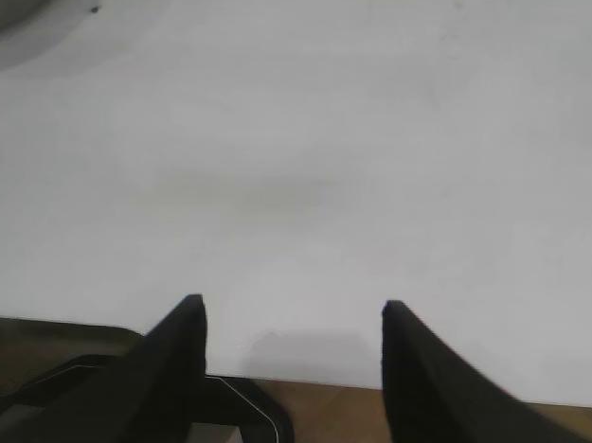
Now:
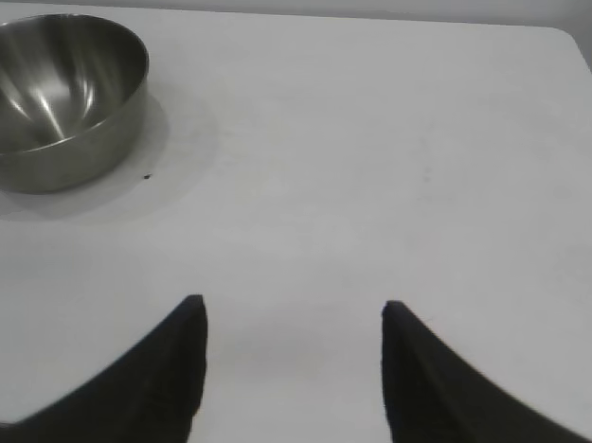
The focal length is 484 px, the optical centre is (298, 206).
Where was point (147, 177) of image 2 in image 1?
[94, 10]
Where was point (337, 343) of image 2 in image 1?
[331, 223]
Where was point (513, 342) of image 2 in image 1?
[531, 216]
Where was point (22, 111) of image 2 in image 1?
out of view
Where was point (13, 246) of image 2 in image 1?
out of view
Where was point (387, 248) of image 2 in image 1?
[393, 104]
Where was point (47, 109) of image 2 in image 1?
out of view
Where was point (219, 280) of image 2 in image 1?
[193, 152]
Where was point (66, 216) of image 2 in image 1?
out of view
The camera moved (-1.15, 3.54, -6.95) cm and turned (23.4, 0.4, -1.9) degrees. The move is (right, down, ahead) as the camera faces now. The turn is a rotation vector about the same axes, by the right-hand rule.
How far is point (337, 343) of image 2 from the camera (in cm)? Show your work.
Match in image 1: (331, 223)
Lens distortion: small
Corrected for the turn = (331, 223) rotated by (-23.4, -0.4, 1.9) degrees = (327, 437)
Shift in y = 437 - 343 = 94 px
Pixels from centre = 437 - 206 = 231 px
Depth = (focal length * move down - pixels from centre * move ahead) / shift = (484 * 3.54 - 231 * (-6.95)) / 94 = (1713.36 - (-1605.45)) / 94 = 3318.81 / 94 = 35.3 cm
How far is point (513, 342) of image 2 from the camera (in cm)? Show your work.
Match in image 1: (531, 216)
Lens distortion: small
Corrected for the turn = (531, 216) rotated by (-23.4, -0.4, 1.9) degrees = (547, 436)
Shift in y = 436 - 342 = 94 px
Pixels from centre = 436 - 206 = 230 px
Depth = (focal length * move down - pixels from centre * move ahead) / shift = (484 * 3.54 - 230 * (-6.95)) / 94 = (1713.36 - (-1598.5)) / 94 = 3311.86 / 94 = 35.2 cm
